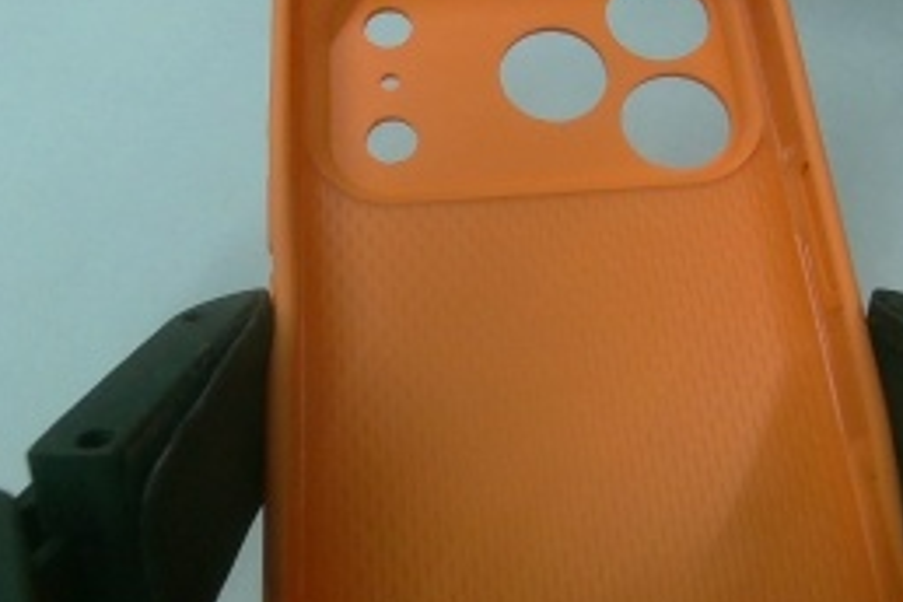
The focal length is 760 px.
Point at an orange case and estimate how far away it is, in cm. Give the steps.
Location: (582, 502)
Endpoints: (278, 295), (855, 295)
Size in pixels = 855 - 278 = 577 px
Actual size ~ 6.8 cm
Depth = focal length * actual size / size in pixels = 760 * 6.8 / 577 = 9.0 cm
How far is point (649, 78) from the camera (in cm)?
10.4
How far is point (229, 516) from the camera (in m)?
0.077
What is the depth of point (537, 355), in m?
0.093
